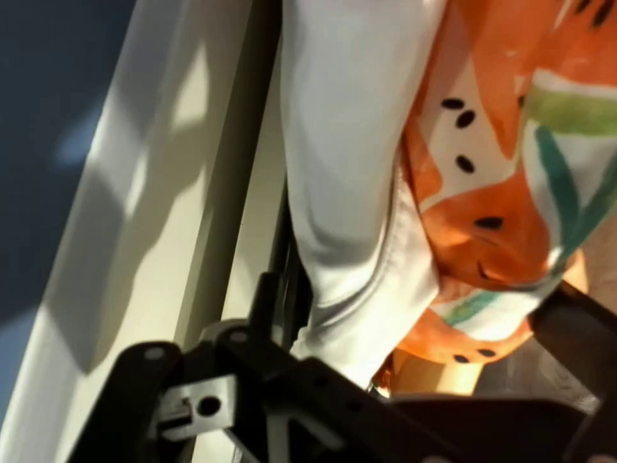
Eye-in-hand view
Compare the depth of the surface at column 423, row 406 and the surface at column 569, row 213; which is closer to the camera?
The surface at column 423, row 406
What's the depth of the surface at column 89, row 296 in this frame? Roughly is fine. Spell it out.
One hundred twenty-five millimetres
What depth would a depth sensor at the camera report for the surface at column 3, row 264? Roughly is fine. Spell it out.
One hundred twenty millimetres
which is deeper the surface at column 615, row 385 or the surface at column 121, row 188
The surface at column 121, row 188
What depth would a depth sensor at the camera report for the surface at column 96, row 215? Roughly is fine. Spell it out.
One hundred twenty-seven millimetres
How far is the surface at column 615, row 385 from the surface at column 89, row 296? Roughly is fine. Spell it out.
One hundred twenty-two millimetres
